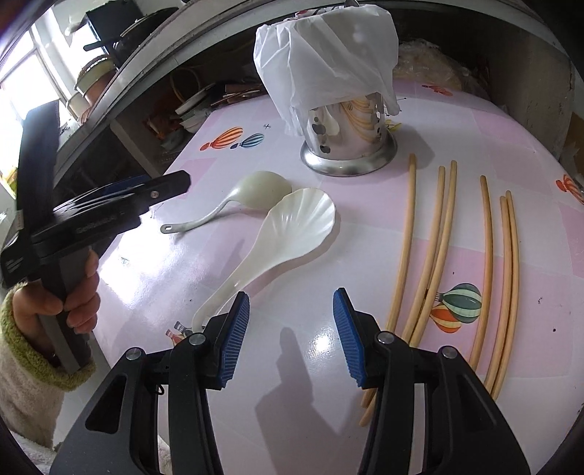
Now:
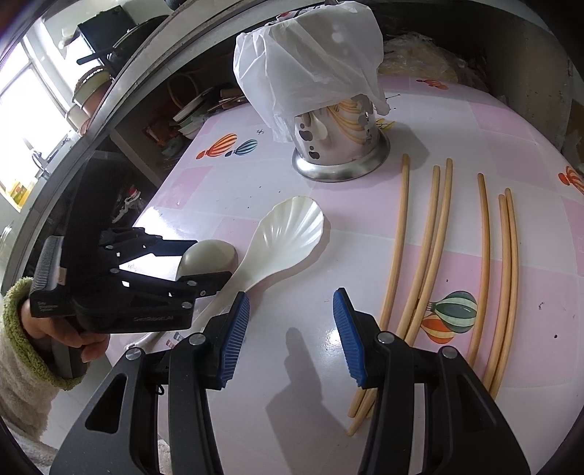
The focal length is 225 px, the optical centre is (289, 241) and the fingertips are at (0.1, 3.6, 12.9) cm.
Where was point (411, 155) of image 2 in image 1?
[417, 156]
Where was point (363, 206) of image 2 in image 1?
[372, 200]
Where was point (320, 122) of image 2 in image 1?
[332, 118]
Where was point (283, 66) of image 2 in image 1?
[305, 59]
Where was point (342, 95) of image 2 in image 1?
[358, 92]
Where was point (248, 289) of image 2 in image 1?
[256, 278]
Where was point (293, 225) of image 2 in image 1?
[304, 215]
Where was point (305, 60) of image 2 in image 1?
[327, 55]
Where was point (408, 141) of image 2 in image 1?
[415, 142]
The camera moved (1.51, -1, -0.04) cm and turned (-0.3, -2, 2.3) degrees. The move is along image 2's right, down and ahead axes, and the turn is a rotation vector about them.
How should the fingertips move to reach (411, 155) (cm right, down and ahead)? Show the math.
Same point in image 1: (417, 156)
Lens distortion: too large to triangulate
Depth ≈ 20.3 cm
Right of the camera ≈ 13.1 cm
Down from the camera ≈ -9.2 cm
Offset = (right, down, depth) − fingertips = (13.1, -9.2, 20.3) − (0.1, 3.6, 12.9) = (13.0, -12.8, 7.4) cm
Is that point where the fingertips would close? no
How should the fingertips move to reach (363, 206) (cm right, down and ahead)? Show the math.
Same point in image 1: (372, 200)
Lens distortion: too large to triangulate
Depth ≈ 19.3 cm
Right of the camera ≈ 6.7 cm
Down from the camera ≈ -3.2 cm
Offset = (right, down, depth) − fingertips = (6.7, -3.2, 19.3) − (0.1, 3.6, 12.9) = (6.6, -6.8, 6.4) cm
Is that point where the fingertips would close? no
